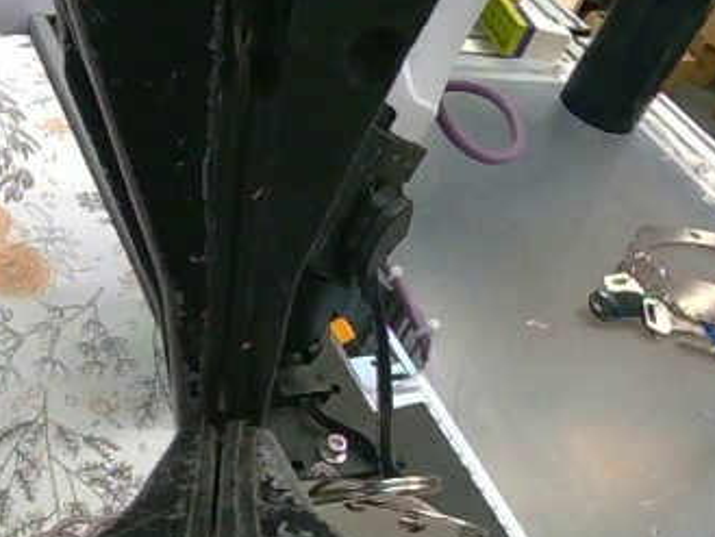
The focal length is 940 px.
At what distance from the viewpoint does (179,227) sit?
12.3cm

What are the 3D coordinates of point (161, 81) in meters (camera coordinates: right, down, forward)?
(-0.023, -0.022, 0.108)

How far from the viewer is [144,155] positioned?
4.51 inches

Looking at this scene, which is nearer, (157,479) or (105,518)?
(157,479)

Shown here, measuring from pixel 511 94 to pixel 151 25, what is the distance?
74.3 centimetres

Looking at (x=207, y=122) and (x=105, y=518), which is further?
(x=105, y=518)

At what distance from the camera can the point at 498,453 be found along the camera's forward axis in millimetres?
489

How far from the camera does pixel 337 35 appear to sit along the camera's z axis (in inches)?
4.26

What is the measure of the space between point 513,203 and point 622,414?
7.54 inches

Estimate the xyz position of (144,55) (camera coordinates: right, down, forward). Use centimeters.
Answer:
(-2.4, -2.4, 10.5)

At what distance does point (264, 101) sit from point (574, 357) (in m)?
0.488

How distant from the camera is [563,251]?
66.2 cm

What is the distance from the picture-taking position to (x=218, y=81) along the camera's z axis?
111 millimetres

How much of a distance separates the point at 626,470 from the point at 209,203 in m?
0.442

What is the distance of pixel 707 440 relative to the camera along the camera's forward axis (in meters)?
0.561

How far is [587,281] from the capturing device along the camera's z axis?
64.4 centimetres

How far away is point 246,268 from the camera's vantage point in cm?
12.8

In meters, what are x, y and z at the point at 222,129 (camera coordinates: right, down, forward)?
(-0.017, -0.017, 0.116)

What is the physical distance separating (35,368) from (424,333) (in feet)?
0.720
